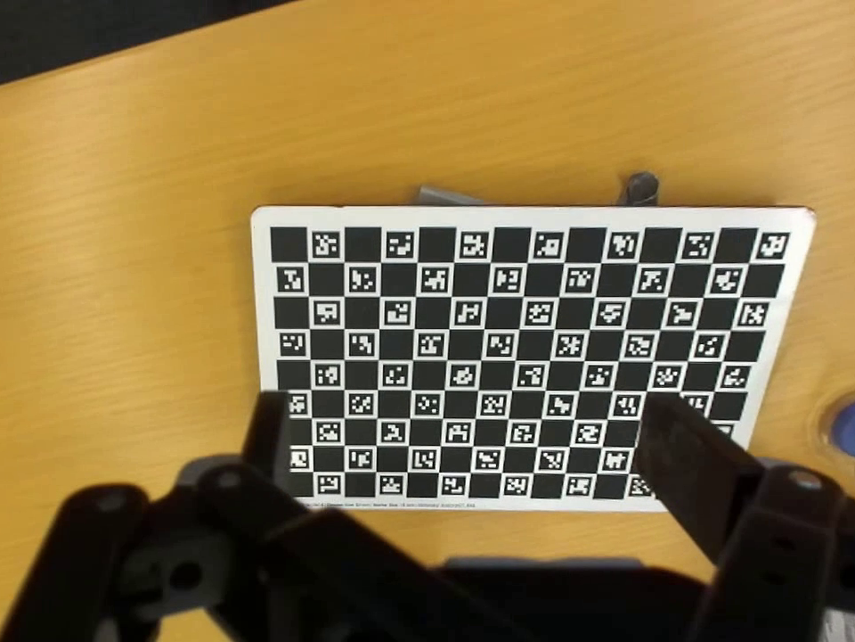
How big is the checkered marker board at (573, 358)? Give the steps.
True span ≈ 29.8 cm
Endpoints: (259, 357), (772, 359)
Span in pixels = √((772 - 259)² + (359 - 357)²) = 513 px
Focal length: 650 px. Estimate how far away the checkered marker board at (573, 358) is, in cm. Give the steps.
Depth = focal length · true span / span in pixels = 650 · 29.8 / 513 = 37.8 cm
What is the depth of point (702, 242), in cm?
35.0
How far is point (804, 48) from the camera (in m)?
0.33
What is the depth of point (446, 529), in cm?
44.1
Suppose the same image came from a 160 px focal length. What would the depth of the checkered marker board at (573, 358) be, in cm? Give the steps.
Depth = focal length · true span / span in pixels = 160 · 29.8 / 513 = 9.3 cm
